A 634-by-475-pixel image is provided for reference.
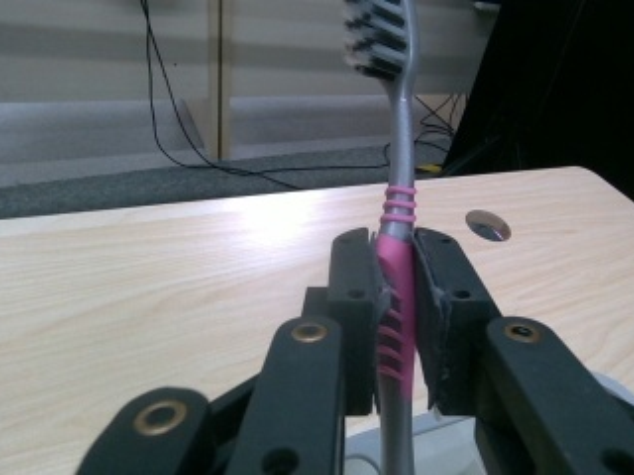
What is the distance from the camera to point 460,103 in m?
1.92

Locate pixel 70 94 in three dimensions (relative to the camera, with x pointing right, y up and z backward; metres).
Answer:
(-0.673, 0.394, -1.229)

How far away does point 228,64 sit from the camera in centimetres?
134.8

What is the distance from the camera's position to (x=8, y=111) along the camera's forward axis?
134.0 centimetres

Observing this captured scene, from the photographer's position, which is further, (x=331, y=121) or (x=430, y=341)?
(x=331, y=121)

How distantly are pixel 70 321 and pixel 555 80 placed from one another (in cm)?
129.6

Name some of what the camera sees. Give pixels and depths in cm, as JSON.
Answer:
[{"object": "toothbrush", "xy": [397, 287], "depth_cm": 9.6}]

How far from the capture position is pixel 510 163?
1348 mm

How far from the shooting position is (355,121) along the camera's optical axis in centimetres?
177.3

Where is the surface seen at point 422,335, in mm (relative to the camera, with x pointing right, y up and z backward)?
(22, -21, -89)

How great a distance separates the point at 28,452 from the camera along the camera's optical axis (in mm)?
230

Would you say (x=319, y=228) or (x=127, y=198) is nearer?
(x=319, y=228)

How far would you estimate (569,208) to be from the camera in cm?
47.9

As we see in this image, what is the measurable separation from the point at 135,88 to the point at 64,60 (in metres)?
0.18

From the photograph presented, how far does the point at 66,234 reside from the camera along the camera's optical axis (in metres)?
0.34

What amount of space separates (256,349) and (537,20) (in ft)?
4.26

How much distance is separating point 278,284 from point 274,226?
0.07 meters

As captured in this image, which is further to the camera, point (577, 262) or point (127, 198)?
point (127, 198)
